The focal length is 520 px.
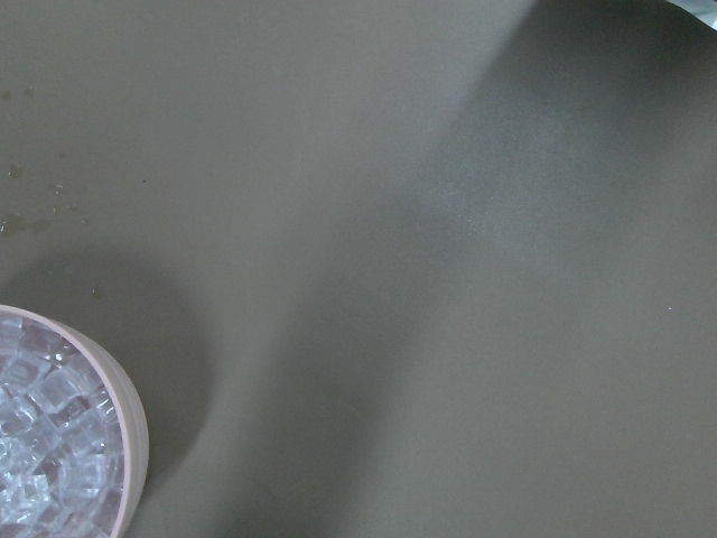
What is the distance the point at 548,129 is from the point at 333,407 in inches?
10.90

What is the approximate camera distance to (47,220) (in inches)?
16.80

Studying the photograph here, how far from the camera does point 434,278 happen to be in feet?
1.326

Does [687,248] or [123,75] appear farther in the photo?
[123,75]

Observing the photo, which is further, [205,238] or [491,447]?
[205,238]

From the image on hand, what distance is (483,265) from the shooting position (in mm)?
403

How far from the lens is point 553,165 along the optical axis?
0.410 metres

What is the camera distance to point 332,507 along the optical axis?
38.7 cm

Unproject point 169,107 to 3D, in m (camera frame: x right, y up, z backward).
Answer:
(-0.159, 0.134, -0.433)

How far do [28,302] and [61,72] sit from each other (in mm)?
197

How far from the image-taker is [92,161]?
0.431 m

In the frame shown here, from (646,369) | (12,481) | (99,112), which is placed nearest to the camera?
(12,481)

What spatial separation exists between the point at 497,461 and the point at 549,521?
2.18 inches

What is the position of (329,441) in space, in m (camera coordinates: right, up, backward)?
(-0.023, -0.132, -0.393)

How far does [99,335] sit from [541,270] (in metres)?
0.352

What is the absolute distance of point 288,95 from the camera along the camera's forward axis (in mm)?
429

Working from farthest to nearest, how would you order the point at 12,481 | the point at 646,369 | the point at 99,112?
1. the point at 99,112
2. the point at 646,369
3. the point at 12,481

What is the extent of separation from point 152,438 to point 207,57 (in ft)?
1.028

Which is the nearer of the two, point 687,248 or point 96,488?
point 96,488

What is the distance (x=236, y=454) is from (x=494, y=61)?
0.373 meters

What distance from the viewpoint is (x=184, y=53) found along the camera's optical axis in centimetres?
43.9

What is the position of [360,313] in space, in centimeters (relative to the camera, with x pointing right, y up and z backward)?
(0.0, -3.6, -40.4)

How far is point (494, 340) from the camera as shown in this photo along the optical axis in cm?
39.6
